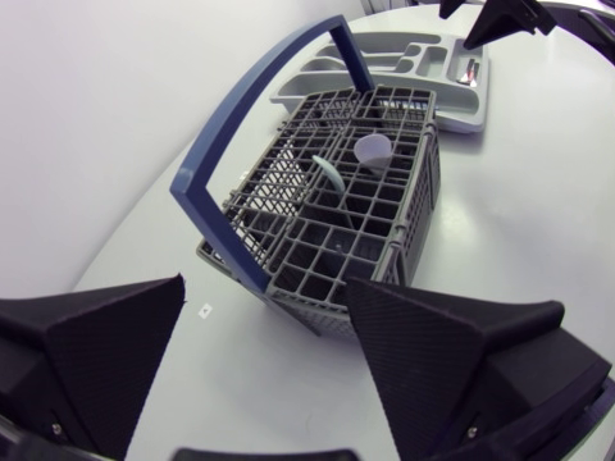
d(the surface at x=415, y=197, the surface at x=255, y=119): 456 millimetres
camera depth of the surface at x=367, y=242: 177 millimetres
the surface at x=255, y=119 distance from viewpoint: 568 millimetres
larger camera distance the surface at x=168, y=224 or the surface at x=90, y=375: the surface at x=168, y=224
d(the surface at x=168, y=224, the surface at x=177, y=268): 111 millimetres
